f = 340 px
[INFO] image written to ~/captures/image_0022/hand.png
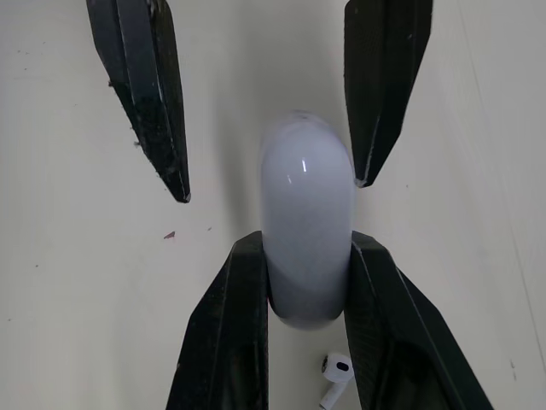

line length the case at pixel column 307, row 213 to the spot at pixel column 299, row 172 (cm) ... 0.9
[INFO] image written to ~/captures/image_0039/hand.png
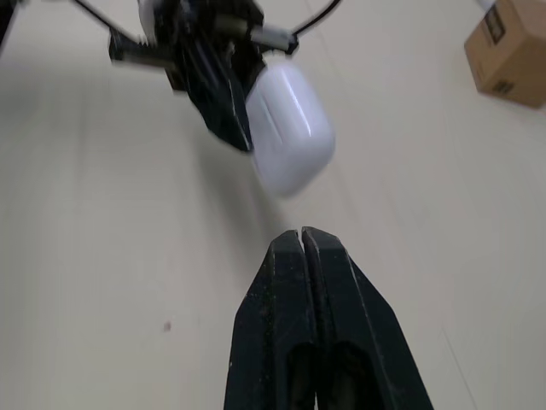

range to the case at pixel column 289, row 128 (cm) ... 14.1
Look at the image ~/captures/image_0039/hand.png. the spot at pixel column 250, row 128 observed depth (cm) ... 16.3
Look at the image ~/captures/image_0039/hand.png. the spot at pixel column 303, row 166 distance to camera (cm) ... 14.3
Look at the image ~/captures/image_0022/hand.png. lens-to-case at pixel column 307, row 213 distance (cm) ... 6.8
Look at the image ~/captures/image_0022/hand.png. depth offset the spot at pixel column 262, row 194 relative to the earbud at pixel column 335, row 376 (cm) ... -8.3
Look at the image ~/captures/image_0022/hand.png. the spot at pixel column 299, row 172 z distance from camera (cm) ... 6.8
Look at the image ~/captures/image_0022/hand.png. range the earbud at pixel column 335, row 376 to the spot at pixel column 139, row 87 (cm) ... 14.8
